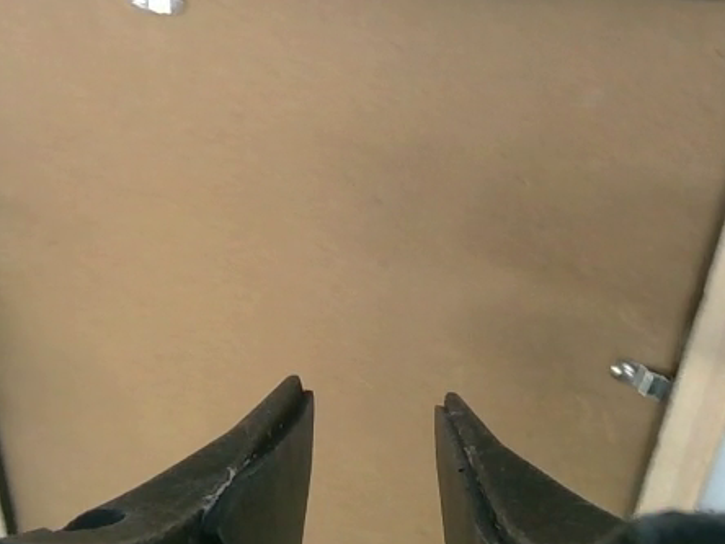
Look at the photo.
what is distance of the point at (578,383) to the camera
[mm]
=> 191 mm or so.
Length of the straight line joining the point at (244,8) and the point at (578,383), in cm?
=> My estimate is 15.4 cm.
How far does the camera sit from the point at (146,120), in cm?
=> 23.4 cm.
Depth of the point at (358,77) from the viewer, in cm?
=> Looks like 19.3 cm.
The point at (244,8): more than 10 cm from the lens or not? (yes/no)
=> Yes
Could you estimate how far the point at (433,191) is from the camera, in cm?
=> Maybe 19.3 cm.
